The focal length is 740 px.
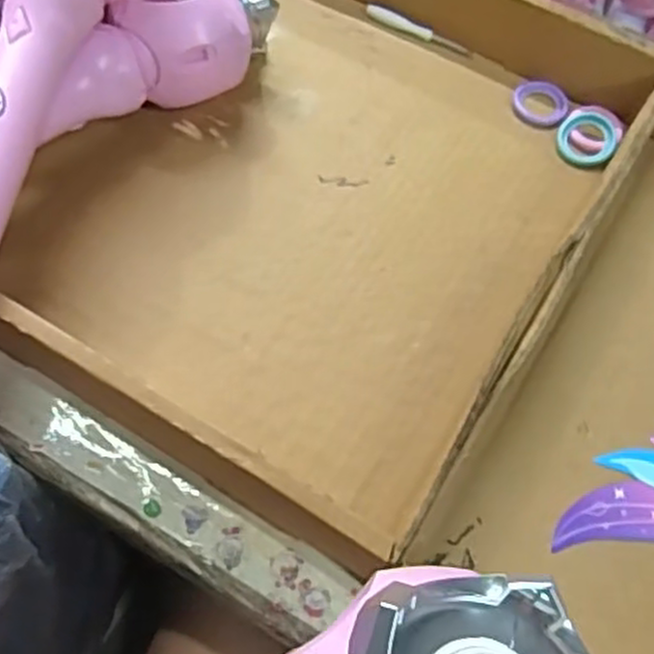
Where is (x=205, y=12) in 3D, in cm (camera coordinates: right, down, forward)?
(-7.5, -19.0, 45.9)

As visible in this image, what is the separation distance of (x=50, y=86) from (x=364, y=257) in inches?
8.13

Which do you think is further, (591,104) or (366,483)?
(591,104)

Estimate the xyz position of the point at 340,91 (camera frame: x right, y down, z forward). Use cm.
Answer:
(0.8, -16.4, 53.2)

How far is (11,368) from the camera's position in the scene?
1.421 ft

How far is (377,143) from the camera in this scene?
51.4cm

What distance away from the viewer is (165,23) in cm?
46.0

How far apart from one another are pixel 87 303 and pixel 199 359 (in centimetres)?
7.9

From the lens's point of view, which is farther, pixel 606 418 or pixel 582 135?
pixel 582 135

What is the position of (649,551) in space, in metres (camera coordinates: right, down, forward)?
(0.172, 0.122, 0.404)

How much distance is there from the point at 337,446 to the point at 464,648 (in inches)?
9.38

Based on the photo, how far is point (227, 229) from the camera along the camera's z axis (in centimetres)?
48.2

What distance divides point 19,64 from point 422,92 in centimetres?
27.3

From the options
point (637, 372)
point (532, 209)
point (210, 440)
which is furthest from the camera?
point (532, 209)

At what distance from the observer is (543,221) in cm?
49.3

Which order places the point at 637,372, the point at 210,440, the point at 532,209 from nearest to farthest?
1. the point at 210,440
2. the point at 637,372
3. the point at 532,209

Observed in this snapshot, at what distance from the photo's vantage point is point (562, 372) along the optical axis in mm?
447

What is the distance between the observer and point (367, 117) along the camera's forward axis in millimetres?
524

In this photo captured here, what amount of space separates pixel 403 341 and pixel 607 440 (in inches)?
5.04

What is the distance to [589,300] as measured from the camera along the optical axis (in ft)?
1.54

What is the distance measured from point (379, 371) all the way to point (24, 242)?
0.23 m

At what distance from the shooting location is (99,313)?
1.447 ft

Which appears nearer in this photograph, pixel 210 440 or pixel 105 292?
pixel 210 440
